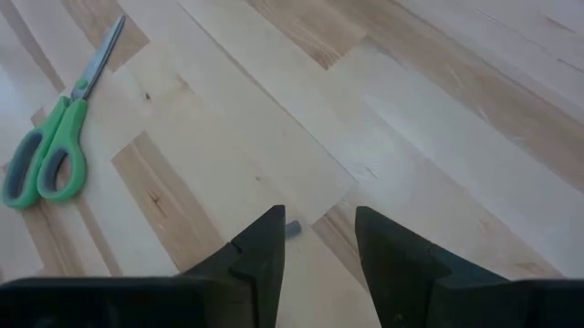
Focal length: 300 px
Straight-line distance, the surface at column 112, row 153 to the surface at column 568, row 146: 32.6 cm.
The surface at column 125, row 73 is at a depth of 27.0 cm.
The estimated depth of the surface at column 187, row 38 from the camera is 26.6 cm.
